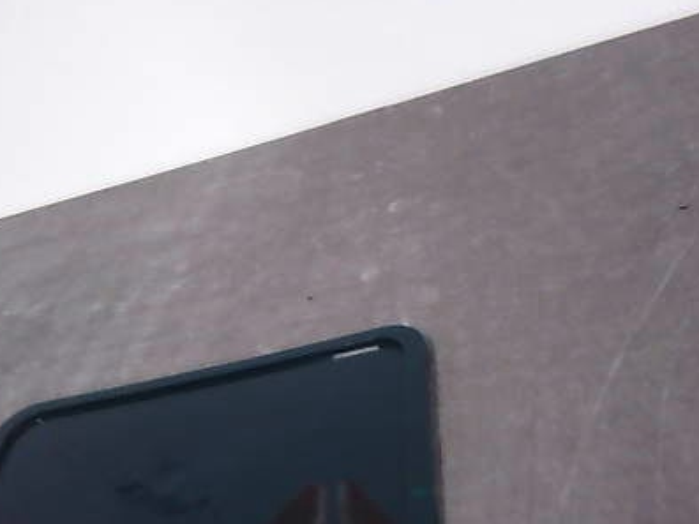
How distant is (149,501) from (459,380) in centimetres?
16.7

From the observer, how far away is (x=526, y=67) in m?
0.731

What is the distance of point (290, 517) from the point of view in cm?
10.7

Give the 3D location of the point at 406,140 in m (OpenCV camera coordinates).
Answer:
(0.048, -0.102, 0.680)

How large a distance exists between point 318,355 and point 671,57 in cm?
40.0

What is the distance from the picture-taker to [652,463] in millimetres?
328

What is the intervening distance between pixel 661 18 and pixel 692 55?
86 millimetres

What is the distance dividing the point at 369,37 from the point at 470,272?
0.326m

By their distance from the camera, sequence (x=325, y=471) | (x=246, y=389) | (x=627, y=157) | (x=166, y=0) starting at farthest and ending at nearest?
(x=166, y=0) → (x=627, y=157) → (x=246, y=389) → (x=325, y=471)

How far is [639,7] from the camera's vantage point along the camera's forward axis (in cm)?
71.0

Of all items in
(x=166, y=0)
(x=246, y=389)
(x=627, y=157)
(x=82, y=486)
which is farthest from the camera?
(x=166, y=0)

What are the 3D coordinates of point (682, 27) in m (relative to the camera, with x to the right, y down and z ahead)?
(0.279, -0.196, 0.697)

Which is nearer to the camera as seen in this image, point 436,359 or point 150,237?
point 436,359

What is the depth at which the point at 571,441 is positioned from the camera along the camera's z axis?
0.351 m

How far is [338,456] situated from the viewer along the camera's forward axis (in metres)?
0.378

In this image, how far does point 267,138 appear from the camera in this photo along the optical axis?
0.783 m

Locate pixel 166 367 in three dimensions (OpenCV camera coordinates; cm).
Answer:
(-11.5, 6.6, 49.4)

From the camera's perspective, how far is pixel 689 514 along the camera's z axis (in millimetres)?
303

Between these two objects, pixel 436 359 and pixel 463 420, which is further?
pixel 436 359

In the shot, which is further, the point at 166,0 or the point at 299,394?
the point at 166,0

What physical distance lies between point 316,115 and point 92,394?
38.4 cm

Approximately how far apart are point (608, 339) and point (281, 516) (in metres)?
0.322

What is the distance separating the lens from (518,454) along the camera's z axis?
0.353m
